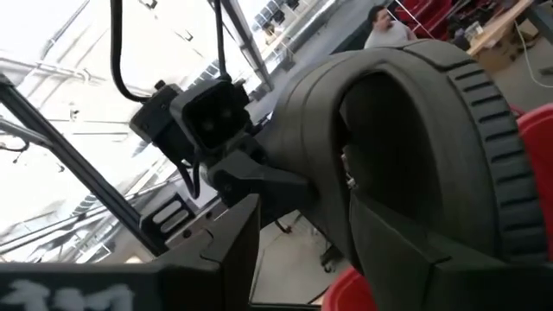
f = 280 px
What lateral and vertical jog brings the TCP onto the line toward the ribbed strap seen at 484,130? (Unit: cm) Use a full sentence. Before approaching the ribbed strap seen at 484,130, the arm must first move 6.3 centimeters right and 3.1 centimeters up.
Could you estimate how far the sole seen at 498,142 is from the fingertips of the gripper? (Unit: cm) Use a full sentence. Measured at the fingertips, my distance to the sole seen at 498,142 is 7.2 centimeters.
